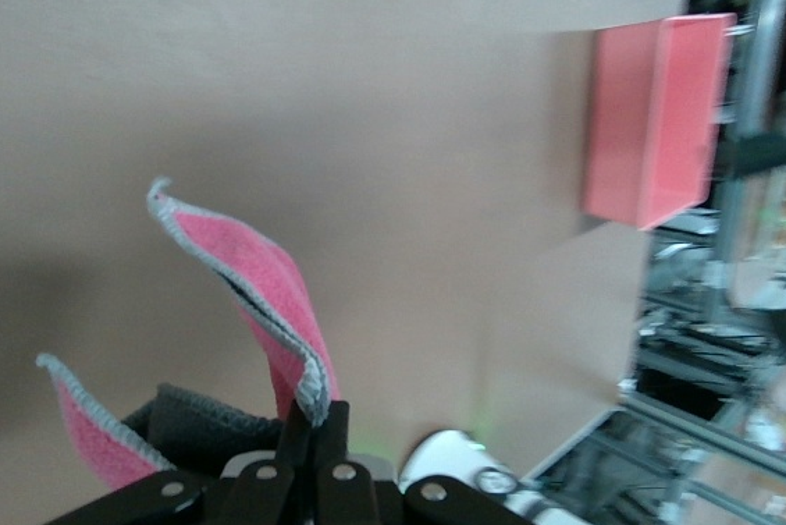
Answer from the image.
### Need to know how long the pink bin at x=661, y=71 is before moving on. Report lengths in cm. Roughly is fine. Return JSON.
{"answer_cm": 32}

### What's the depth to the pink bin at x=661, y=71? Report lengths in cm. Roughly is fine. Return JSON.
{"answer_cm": 79}

